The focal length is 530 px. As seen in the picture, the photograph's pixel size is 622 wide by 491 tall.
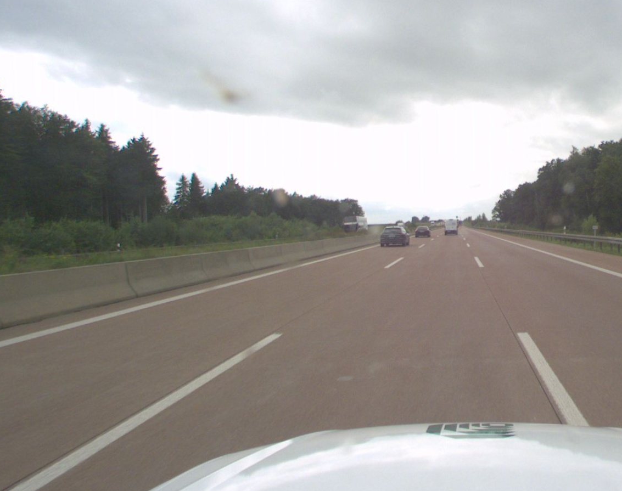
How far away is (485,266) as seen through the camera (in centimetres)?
1862

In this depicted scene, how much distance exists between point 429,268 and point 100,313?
10.5m

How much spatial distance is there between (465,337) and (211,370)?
315cm

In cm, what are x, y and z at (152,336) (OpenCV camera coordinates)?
(-206, 125, 855)

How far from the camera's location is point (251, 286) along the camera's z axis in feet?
49.0

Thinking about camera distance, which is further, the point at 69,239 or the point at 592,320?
the point at 69,239

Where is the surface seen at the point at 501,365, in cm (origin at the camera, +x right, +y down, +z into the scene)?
(204, 128, 543)

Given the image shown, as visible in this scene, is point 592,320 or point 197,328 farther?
point 197,328

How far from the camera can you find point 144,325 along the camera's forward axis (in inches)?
381

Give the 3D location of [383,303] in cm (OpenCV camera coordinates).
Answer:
(150, 113, 1053)

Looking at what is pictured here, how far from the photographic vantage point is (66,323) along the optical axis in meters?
10.4

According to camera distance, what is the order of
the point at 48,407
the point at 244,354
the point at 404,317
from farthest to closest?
the point at 404,317, the point at 244,354, the point at 48,407

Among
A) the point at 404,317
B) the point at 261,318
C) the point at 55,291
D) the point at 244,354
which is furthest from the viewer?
the point at 55,291

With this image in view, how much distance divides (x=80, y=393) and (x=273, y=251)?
16823 mm

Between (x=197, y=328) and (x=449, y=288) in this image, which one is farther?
(x=449, y=288)

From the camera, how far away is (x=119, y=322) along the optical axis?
32.5ft

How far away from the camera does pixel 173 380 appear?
6.06 m

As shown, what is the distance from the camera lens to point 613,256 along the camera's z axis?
21.4 meters

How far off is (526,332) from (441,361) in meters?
1.93

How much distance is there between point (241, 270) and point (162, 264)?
4.43m

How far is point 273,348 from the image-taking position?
286 inches

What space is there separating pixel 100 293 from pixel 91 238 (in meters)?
66.0

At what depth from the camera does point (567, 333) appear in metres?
6.72
